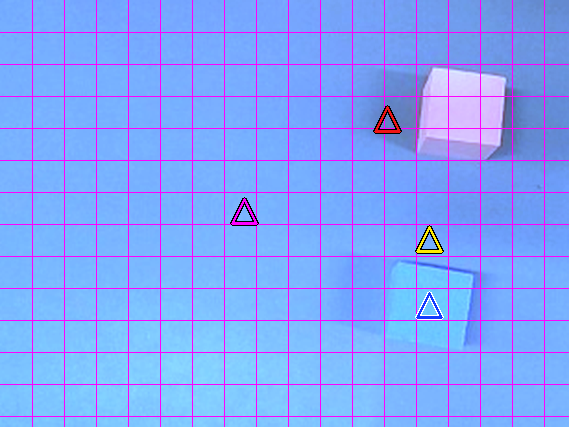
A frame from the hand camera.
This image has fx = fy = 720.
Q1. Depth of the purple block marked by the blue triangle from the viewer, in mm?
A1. 554

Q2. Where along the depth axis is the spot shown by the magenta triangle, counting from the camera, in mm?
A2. 634

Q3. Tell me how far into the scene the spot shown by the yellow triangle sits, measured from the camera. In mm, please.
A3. 622

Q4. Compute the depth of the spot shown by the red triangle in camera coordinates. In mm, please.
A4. 641

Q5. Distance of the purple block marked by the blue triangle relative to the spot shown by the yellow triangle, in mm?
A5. 85

